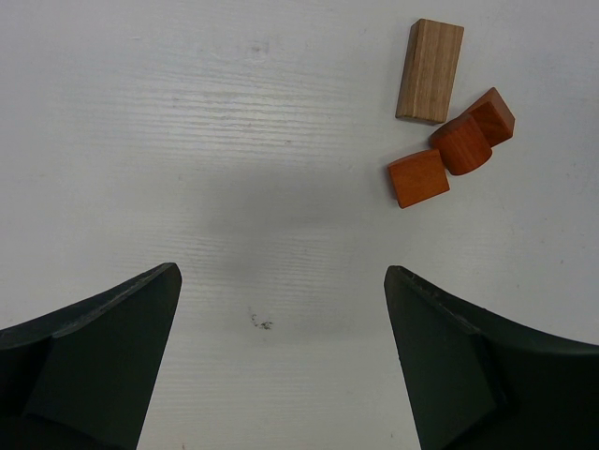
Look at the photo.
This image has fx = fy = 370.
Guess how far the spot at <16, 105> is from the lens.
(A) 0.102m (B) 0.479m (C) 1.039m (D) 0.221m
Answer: (D) 0.221m
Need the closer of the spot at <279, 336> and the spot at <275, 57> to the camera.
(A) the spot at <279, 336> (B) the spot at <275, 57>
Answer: (B) the spot at <275, 57>
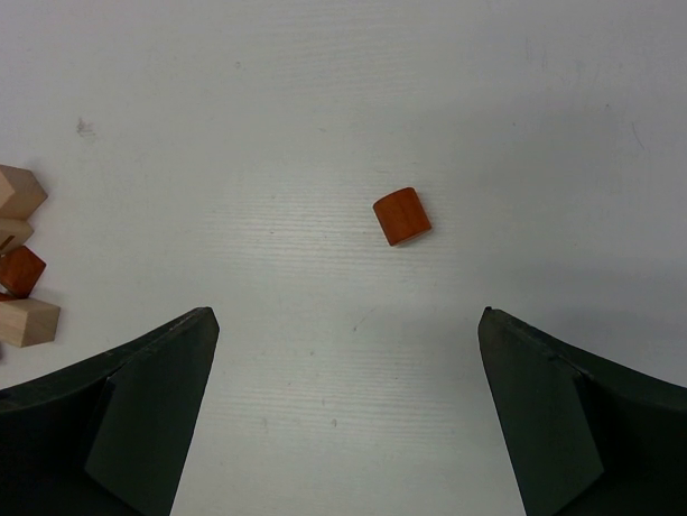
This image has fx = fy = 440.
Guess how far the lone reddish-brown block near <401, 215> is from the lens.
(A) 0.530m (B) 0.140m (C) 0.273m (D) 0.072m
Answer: (C) 0.273m
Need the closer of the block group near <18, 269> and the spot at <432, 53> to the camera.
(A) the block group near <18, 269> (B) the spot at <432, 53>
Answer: (B) the spot at <432, 53>
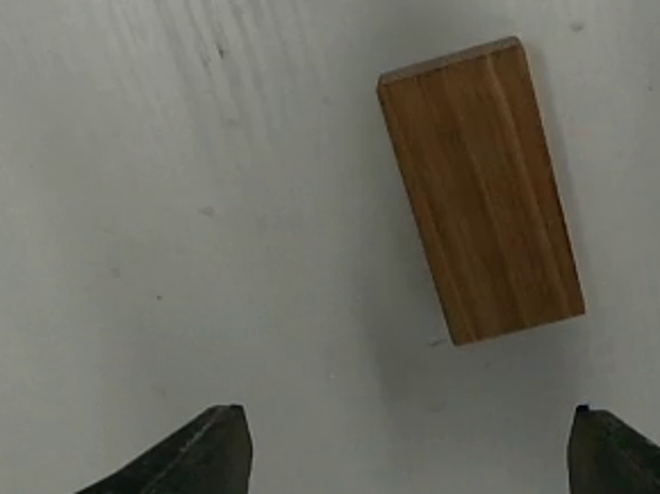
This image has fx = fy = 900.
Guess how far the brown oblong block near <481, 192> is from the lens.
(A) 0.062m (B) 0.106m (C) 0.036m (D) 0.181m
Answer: (D) 0.181m
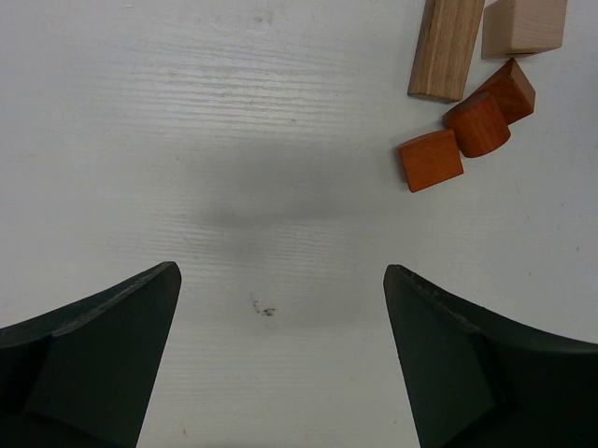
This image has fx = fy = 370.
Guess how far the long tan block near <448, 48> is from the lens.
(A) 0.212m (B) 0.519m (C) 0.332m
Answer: (A) 0.212m
